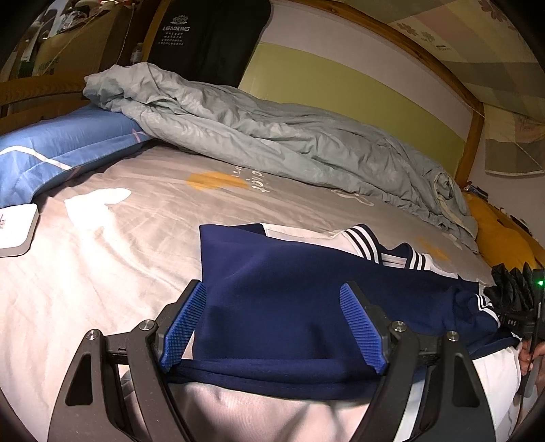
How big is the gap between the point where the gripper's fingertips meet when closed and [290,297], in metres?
0.044

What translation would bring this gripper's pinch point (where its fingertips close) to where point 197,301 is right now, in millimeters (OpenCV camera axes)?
(-38, 3, -33)

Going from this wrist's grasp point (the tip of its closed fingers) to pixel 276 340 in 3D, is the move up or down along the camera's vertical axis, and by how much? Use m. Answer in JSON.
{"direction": "down", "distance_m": 0.046}

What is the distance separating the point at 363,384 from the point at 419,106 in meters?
1.315

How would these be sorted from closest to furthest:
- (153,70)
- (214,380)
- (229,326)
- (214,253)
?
1. (214,380)
2. (229,326)
3. (214,253)
4. (153,70)

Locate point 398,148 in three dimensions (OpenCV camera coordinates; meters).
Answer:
(0.580, -0.357, 0.779)

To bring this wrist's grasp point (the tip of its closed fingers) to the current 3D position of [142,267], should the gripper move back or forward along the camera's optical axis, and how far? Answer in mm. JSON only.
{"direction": "forward", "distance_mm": 37}

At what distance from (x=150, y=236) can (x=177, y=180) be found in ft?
0.638

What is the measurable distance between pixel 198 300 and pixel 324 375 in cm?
8.4

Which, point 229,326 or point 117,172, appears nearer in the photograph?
point 229,326

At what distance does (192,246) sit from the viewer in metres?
0.222

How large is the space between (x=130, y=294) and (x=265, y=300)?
4.45 inches

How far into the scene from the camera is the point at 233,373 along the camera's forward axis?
3.74 inches

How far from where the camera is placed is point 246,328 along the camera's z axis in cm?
13.6

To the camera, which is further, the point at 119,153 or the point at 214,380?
the point at 119,153

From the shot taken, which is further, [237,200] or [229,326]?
[237,200]

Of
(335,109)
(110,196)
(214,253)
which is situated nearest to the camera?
(214,253)

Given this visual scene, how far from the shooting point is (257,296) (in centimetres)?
15.5

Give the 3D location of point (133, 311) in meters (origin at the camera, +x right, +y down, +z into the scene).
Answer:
(-0.107, 0.066, 0.127)

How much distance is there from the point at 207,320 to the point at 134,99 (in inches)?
23.15

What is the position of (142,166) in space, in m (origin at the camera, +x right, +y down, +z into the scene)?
(-0.286, -0.135, 0.389)

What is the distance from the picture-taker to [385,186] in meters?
0.700

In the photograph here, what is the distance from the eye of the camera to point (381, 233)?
0.447 m

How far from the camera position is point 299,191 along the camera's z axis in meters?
0.525

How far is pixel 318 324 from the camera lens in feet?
0.506

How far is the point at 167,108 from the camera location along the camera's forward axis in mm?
464

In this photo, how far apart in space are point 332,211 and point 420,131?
3.168 feet
